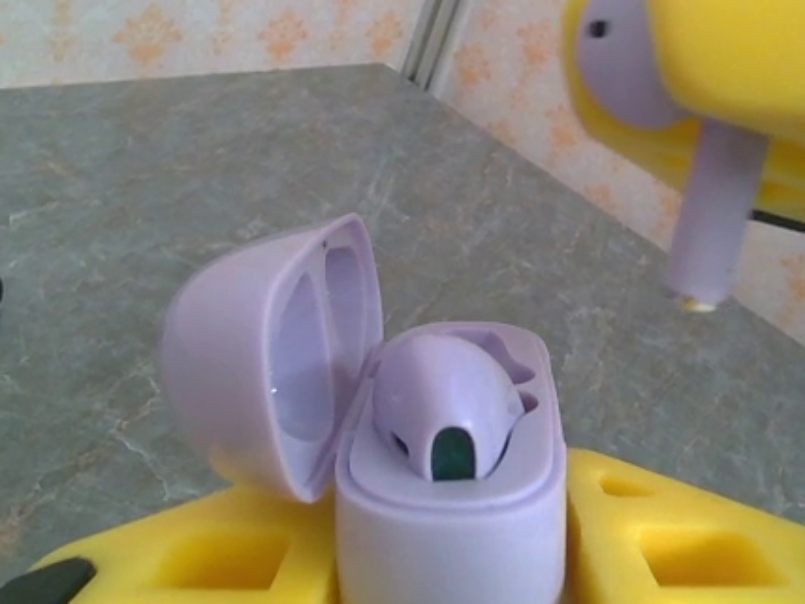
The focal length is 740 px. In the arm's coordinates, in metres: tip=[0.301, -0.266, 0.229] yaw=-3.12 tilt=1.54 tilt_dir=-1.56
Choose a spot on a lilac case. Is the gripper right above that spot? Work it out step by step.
Lilac case: at (275, 349)
Going straight down, the gripper lands at: (461, 484)
Gap right in the image ≈ -0.026 m
Gap up in the image ≈ -0.017 m (as if seen from straight overhead; perspective puts the point's pixel above the landing spot)
Image right, in the arm's axes = (cos(yaw), sin(yaw)) = (cos(-3.12), sin(-3.12)) = (-1.000, -0.022)
Image up, in the arm's axes = (-sin(yaw), cos(yaw)) = (0.022, -1.000)
Move = gap right × image right + gap up × image up = -0.026 × (-1.000, -0.022) + (-0.017) × (0.022, -1.000) = (0.026, 0.018) m
Target = tip + move = (0.301, -0.266) + (0.026, 0.018) = (0.327, -0.248) m
Distance to move = √(0.026² + 0.018²) = 0.032 m
Lined up (within 0.02 m)? 0.032 ≥ 0.02, so no
